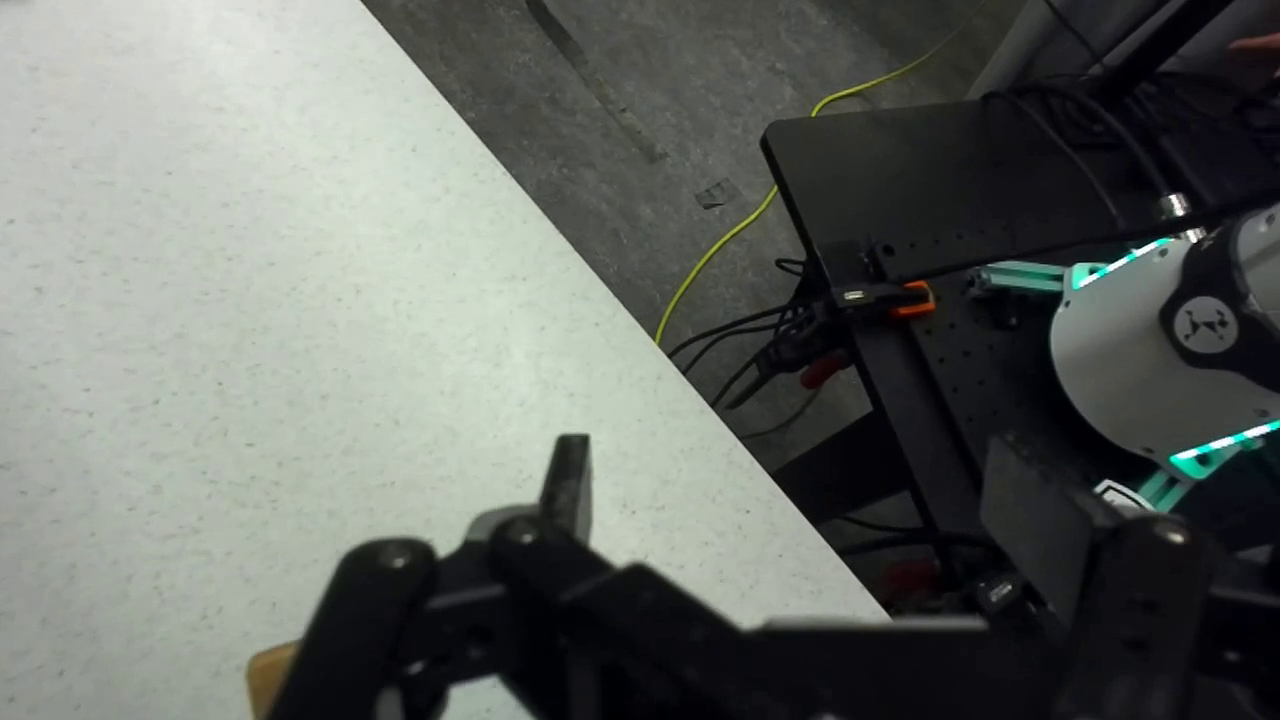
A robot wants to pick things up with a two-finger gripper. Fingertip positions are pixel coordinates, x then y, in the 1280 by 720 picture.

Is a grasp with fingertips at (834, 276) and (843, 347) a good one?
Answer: Yes

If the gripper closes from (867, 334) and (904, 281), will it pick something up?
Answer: No

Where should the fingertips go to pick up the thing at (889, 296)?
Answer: [[883, 271], [915, 329]]

